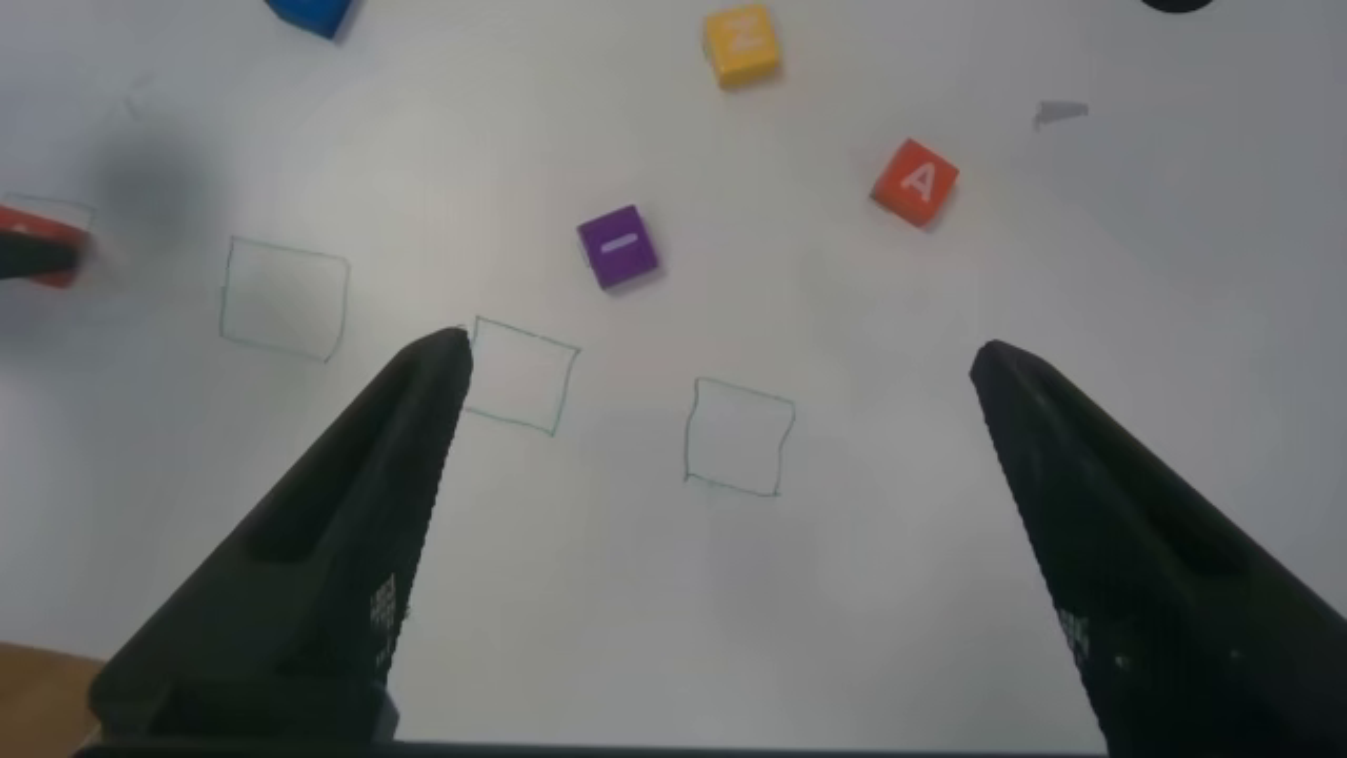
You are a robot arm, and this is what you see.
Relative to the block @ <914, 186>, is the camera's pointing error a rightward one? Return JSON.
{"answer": "no"}
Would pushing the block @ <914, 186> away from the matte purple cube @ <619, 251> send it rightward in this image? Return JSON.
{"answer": "yes"}
